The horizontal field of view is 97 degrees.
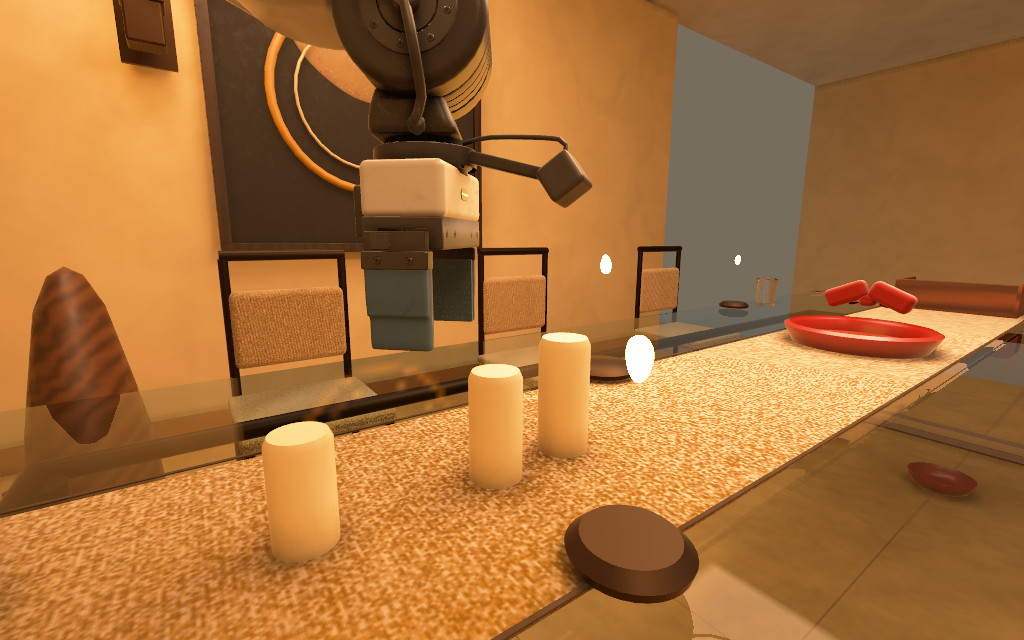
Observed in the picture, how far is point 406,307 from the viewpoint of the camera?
27.1 cm

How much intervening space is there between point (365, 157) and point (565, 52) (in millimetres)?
1826

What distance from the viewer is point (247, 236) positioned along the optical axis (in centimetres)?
232.1

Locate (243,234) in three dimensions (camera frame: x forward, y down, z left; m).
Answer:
(2.309, -0.436, 1.369)

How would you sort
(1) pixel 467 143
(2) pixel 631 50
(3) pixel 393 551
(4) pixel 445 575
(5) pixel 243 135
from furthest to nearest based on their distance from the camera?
(2) pixel 631 50, (5) pixel 243 135, (3) pixel 393 551, (4) pixel 445 575, (1) pixel 467 143

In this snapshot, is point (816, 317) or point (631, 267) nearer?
point (816, 317)

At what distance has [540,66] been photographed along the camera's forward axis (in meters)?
3.288

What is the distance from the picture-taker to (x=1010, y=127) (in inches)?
180.05

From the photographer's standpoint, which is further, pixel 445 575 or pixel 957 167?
pixel 957 167

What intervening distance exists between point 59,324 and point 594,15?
3844 millimetres

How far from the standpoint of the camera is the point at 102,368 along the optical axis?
0.939 metres

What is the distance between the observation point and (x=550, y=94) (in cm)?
337.5

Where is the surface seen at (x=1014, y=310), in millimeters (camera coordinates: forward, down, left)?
(1454, -30, -1613)

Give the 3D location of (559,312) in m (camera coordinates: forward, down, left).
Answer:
(3.750, -0.062, -0.393)

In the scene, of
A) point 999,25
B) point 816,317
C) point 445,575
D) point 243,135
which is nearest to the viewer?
point 445,575

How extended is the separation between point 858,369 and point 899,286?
1135 mm

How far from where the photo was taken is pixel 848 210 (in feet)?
18.869

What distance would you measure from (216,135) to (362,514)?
2.418 m

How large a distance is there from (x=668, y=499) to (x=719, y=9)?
4832 mm

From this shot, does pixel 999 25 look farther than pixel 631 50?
Yes

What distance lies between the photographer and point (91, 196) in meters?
2.017

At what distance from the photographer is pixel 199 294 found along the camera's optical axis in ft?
7.548

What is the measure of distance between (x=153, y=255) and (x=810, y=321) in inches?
106.78
